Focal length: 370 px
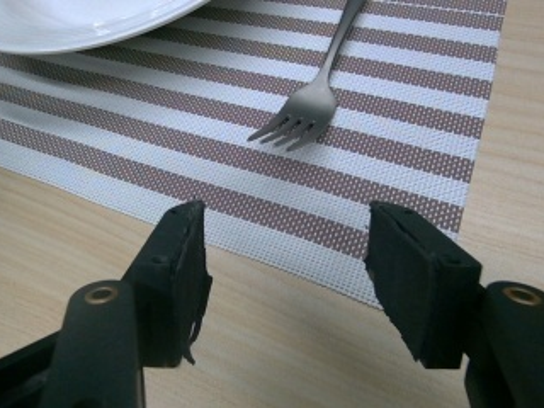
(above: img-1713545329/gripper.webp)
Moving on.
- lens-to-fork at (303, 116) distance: 6.7 inches
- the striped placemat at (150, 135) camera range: 7.1 inches
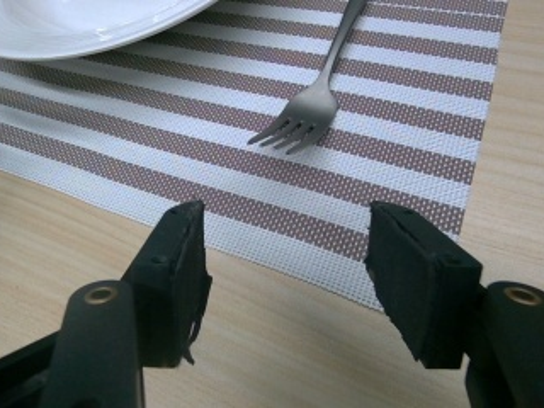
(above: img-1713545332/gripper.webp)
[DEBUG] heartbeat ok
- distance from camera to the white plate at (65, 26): 8.7 inches
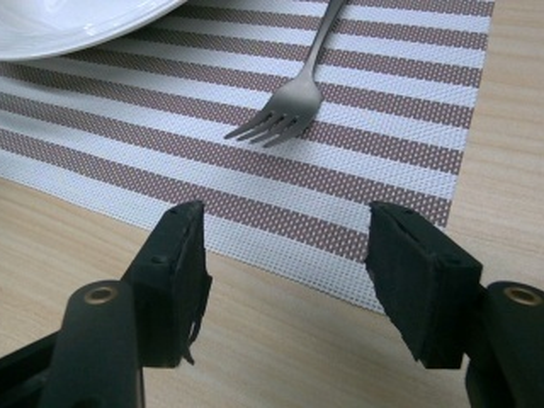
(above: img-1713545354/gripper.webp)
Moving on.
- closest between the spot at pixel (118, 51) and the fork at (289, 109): the fork at (289, 109)
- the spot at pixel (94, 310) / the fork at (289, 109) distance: 5.0 inches
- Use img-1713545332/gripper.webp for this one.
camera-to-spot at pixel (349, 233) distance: 5.7 inches
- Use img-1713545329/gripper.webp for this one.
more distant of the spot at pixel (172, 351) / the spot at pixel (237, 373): the spot at pixel (237, 373)
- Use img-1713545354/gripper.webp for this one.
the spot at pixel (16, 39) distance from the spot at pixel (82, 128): 2.1 inches
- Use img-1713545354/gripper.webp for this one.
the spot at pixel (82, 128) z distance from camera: 7.4 inches
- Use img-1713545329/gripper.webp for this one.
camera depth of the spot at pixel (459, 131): 6.4 inches
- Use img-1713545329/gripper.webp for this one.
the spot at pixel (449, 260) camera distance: 2.7 inches
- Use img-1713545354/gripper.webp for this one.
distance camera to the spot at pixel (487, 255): 5.1 inches
